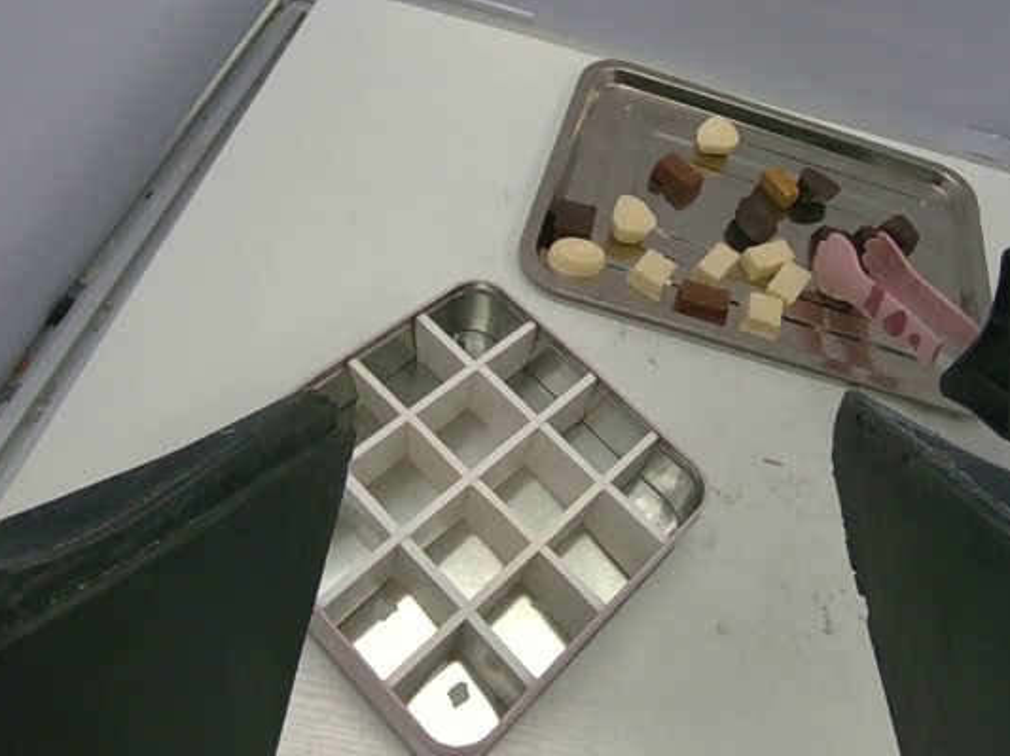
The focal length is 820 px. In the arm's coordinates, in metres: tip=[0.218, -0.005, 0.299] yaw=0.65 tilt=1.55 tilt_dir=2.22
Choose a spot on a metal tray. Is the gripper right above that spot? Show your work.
Metal tray: at (539, 432)
Going straight down, the gripper lands at: (449, 727)
Offset right in the picture ~ 0.025 m
Offset up in the picture ~ 0.130 m
Picture right, in the arm's axes = (cos(yaw), sin(yaw)) = (cos(0.65), sin(0.65)) = (0.796, 0.605)
Picture up, in the arm's axes = (-sin(yaw), cos(yaw)) = (-0.605, 0.796)
Move = offset right * picture right + offset up * picture up = 0.025 * (0.796, 0.605) + 0.130 * (-0.605, 0.796) = (-0.059, 0.119) m
Target = tip + move = (0.218, -0.005) + (-0.059, 0.119) = (0.159, 0.114) m
Distance to move = sqrt((-0.059)**2 + 0.119**2) = 0.133 m
Lined up (within 0.02 m)? 0.133 >= 0.02, so no
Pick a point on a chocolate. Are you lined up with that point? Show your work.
Chocolate: at (700, 300)
Going straight down, the gripper lands at: (449, 727)
Offset right in the picture ~ 0.130 m
Offset up in the picture ~ 0.265 m
Picture right, in the arm's axes = (cos(yaw), sin(yaw)) = (cos(0.65), sin(0.65)) = (0.796, 0.605)
Picture up, in the arm's axes = (-sin(yaw), cos(yaw)) = (-0.605, 0.796)
Move = offset right * picture right + offset up * picture up = 0.130 * (0.796, 0.605) + 0.265 * (-0.605, 0.796) = (-0.057, 0.290) m
Target = tip + move = (0.218, -0.005) + (-0.057, 0.290) = (0.161, 0.285) m
Distance to move = sqrt((-0.057)**2 + 0.290**2) = 0.296 m
Lined up (within 0.02 m)? 0.296 >= 0.02, so no
